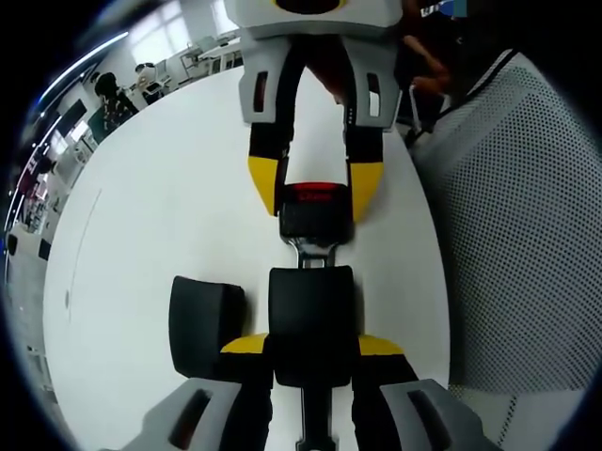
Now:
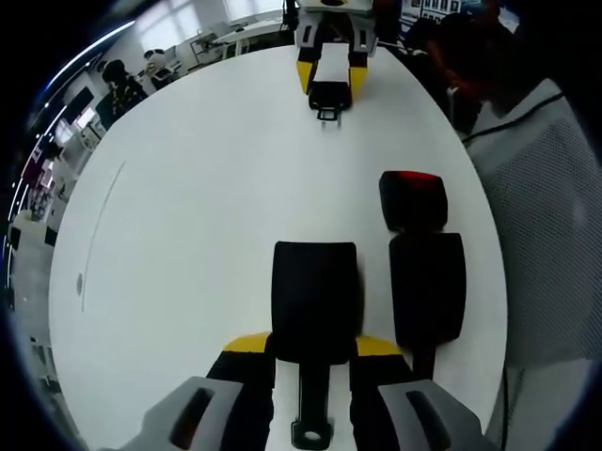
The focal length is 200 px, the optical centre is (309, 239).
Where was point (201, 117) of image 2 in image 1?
[157, 149]
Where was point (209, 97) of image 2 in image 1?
[168, 126]
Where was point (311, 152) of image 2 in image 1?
[228, 184]
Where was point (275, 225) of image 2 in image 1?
[188, 258]
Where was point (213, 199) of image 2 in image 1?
[152, 233]
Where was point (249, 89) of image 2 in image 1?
[199, 118]
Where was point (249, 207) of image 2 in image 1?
[173, 241]
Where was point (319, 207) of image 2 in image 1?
[223, 241]
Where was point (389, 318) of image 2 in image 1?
hidden
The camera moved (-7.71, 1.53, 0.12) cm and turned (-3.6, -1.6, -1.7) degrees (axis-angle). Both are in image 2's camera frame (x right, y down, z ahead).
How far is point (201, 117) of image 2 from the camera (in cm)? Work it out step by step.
Match in image 1: (157, 149)
Lens distortion: too large to triangulate
Depth: about 23.4 cm
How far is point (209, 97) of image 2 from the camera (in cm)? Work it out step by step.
Match in image 1: (168, 126)
Lens distortion: too large to triangulate
Depth: about 26.1 cm
